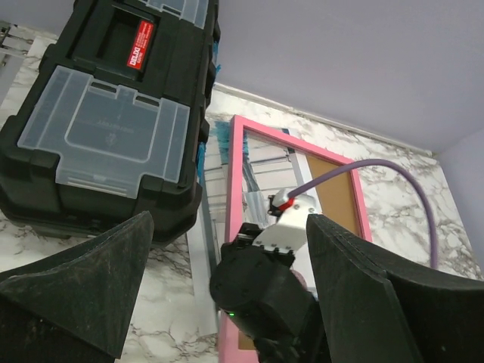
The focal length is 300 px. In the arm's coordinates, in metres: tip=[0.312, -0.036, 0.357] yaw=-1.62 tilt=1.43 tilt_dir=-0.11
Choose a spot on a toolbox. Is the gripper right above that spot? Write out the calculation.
Toolbox: at (103, 138)
Where the gripper would land: (142, 312)
Error right in the image ≈ -0.085 m
Error up in the image ≈ 0.124 m
Image right, in the arm's axes = (cos(yaw), sin(yaw)) = (cos(-1.62), sin(-1.62)) = (-0.049, -0.999)
Image up, in the arm's axes = (-sin(yaw), cos(yaw)) = (0.999, -0.049)
Move = error right * image right + error up * image up = -0.085 * (-0.049, -0.999) + 0.124 * (0.999, -0.049) = (0.128, 0.079) m
Goal = tip + move = (0.312, -0.036) + (0.128, 0.079) = (0.440, 0.043) m
Distance to move = sqrt(0.128^2 + 0.079^2) = 0.150 m
Lined up (within 0.02 m)? 0.150 >= 0.02, so no
